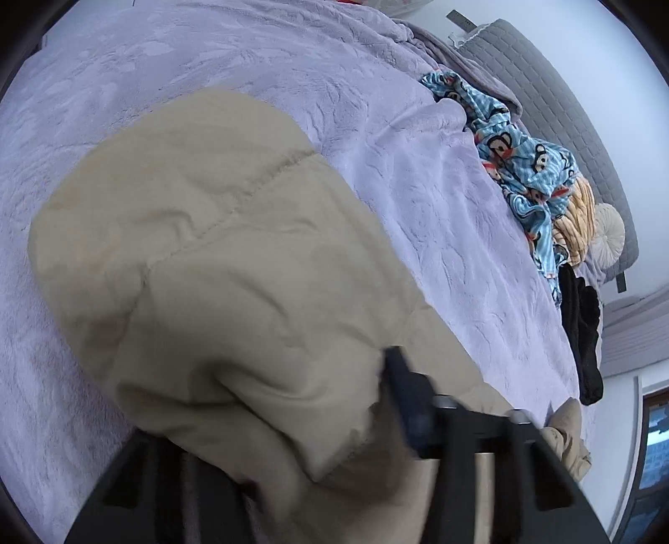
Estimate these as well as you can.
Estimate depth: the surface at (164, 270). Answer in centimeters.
6.5 cm
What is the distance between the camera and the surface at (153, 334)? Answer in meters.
0.061 m
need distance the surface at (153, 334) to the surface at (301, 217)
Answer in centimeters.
6.7 cm
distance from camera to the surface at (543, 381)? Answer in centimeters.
25.9 cm
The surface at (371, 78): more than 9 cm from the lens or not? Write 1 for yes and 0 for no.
1
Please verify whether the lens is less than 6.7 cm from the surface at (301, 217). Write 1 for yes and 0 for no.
0
